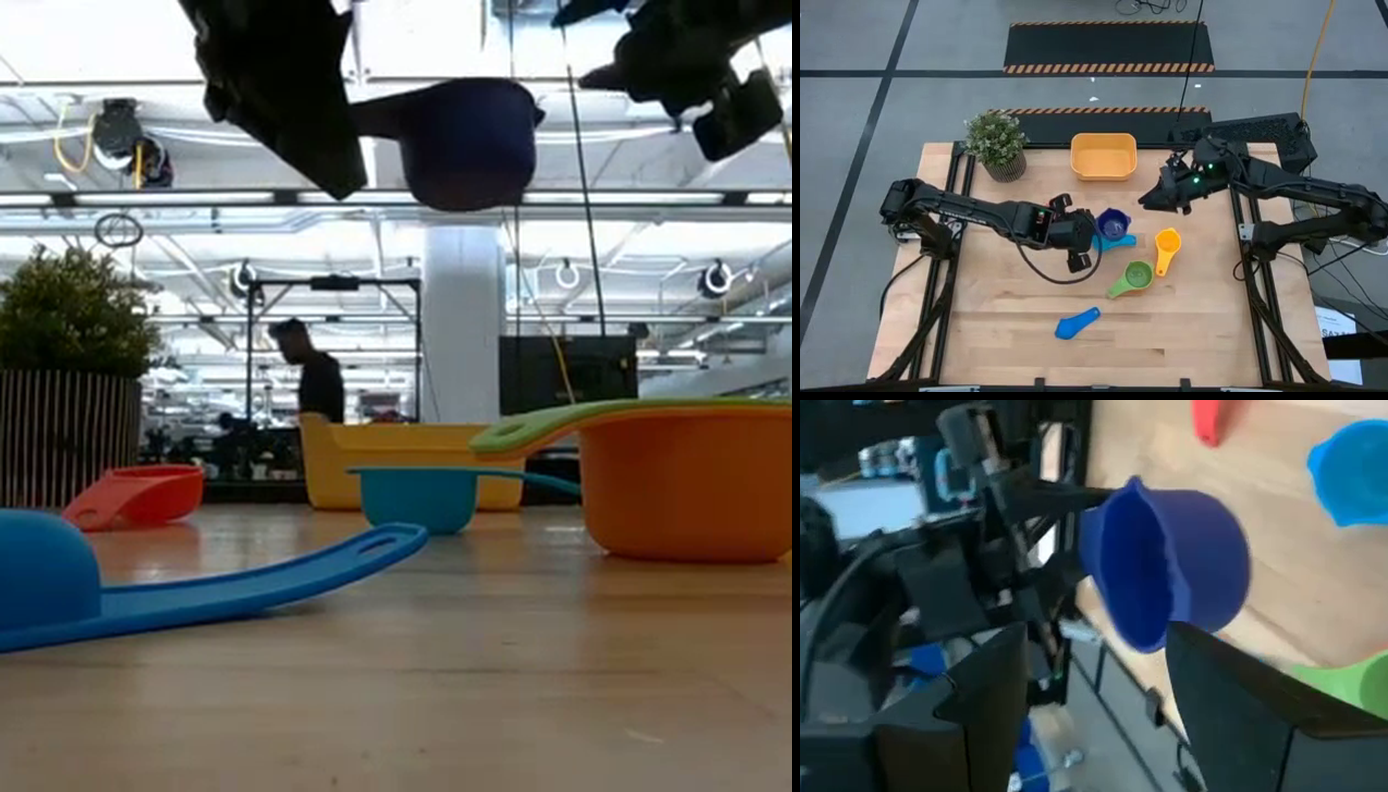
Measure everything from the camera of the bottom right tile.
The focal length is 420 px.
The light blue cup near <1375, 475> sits 0.284 m from the gripper's fingertips.
